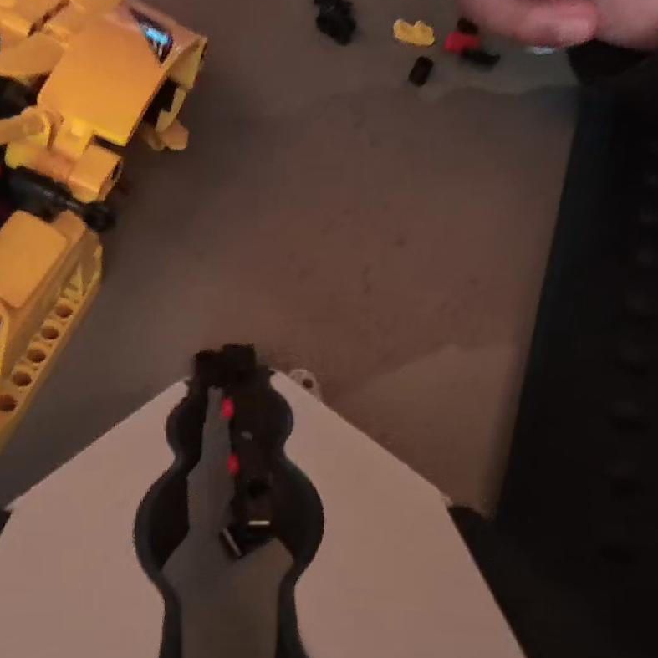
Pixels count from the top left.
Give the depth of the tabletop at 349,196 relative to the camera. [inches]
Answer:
It's roughly 10.1 in from the lens.
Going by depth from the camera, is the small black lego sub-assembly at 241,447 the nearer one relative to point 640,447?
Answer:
yep
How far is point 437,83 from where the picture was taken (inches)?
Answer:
Depth: 12.2 in.
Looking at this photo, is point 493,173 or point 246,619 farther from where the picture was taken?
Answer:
Probably point 493,173.
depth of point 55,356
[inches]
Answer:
Looks like 6.9 in.
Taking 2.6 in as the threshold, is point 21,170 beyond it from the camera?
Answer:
yep
